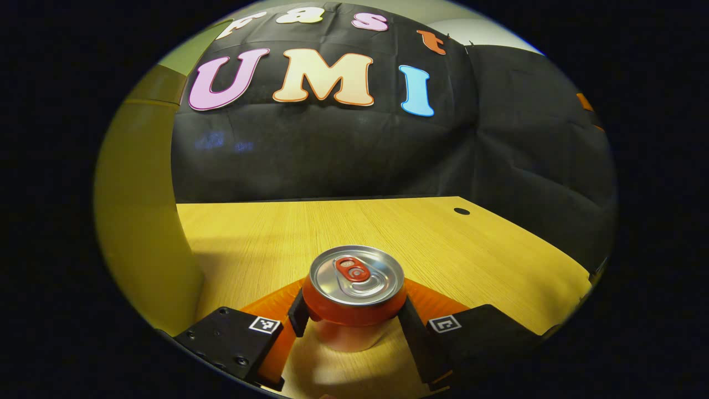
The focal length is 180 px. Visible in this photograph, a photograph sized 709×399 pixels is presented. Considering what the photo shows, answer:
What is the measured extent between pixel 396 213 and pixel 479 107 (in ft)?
2.588

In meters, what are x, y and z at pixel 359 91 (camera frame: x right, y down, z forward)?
(0.018, -0.415, 0.478)

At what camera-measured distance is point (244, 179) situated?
0.479m

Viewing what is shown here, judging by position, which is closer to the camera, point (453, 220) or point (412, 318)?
point (412, 318)

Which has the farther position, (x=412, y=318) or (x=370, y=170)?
(x=370, y=170)

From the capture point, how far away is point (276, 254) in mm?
235

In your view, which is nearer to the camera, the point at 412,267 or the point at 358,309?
the point at 358,309

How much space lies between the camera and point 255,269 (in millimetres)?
197

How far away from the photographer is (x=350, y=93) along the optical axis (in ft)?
1.552

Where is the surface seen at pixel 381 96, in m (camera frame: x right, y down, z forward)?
(0.094, -0.416, 0.503)

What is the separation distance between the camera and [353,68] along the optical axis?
0.443 metres

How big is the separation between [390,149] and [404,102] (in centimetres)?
21.9

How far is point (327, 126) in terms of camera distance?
49.5 centimetres

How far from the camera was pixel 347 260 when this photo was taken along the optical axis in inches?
4.30

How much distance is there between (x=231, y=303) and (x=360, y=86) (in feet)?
2.258

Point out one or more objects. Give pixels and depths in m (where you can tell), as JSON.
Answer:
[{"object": "red pop can", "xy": [354, 294], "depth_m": 0.087}, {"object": "green garbage bin", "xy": [138, 221]}, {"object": "wooden bench", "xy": [454, 249], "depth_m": 0.265}]

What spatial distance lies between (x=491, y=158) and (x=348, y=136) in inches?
25.79

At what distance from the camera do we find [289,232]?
302 millimetres
